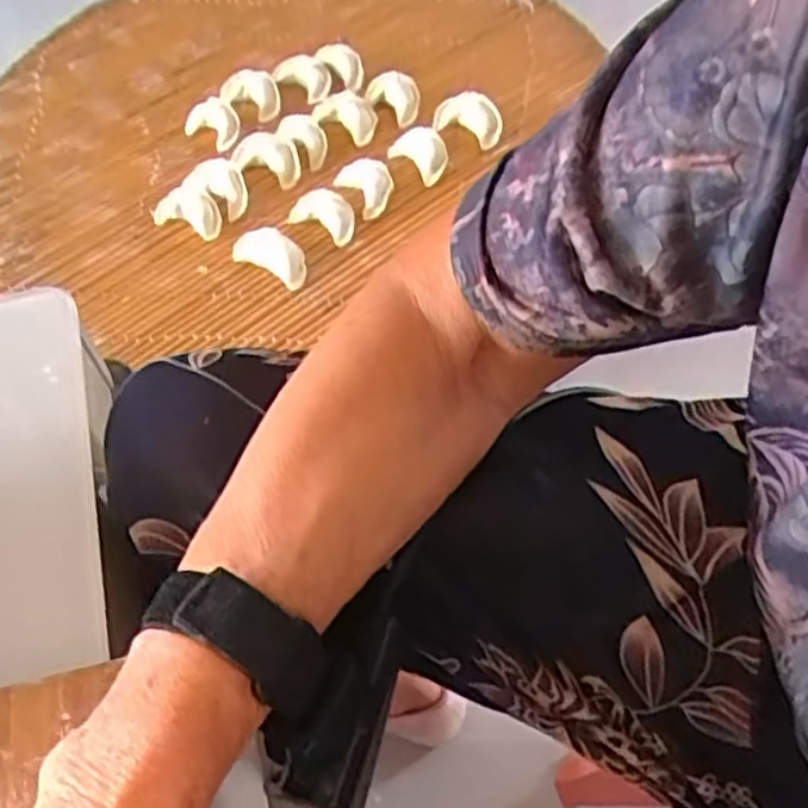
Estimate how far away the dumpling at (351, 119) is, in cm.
77.8
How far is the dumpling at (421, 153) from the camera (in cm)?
74.3
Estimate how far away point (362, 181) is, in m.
0.72
